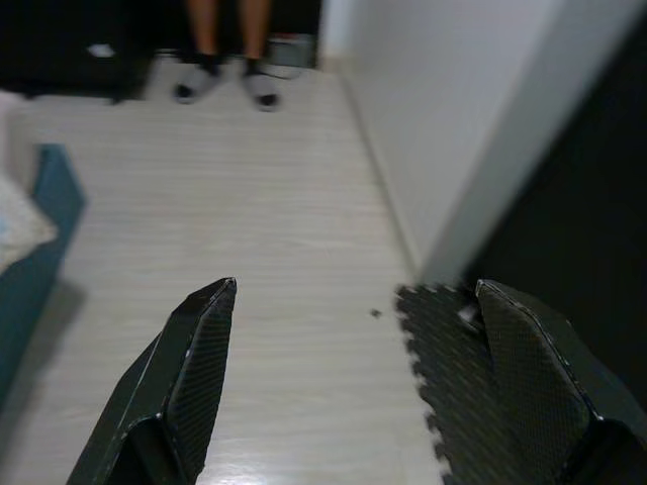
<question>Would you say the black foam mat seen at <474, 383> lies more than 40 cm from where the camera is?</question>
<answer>Yes</answer>
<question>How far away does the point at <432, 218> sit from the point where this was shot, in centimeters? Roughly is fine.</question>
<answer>96 cm</answer>
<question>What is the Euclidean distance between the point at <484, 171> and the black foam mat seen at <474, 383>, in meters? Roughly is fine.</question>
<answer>0.46 m</answer>
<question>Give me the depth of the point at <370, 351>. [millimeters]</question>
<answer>931 mm</answer>
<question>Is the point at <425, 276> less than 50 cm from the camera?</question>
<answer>No</answer>
